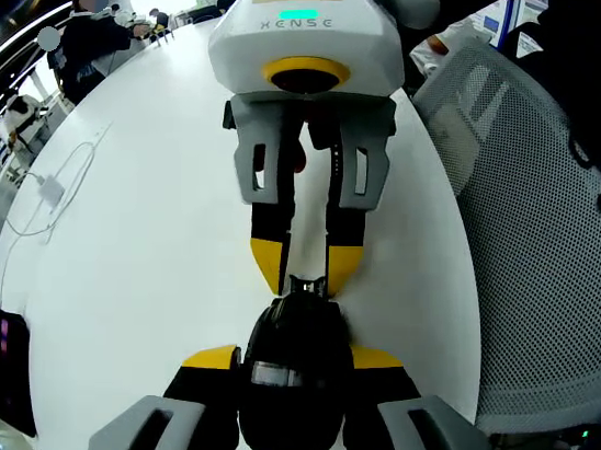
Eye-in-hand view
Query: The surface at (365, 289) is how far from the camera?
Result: ~17 cm.
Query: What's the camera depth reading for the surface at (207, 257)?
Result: ~19 cm.
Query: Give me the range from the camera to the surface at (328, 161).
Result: ~24 cm.
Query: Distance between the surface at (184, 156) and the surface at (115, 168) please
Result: ~14 cm.
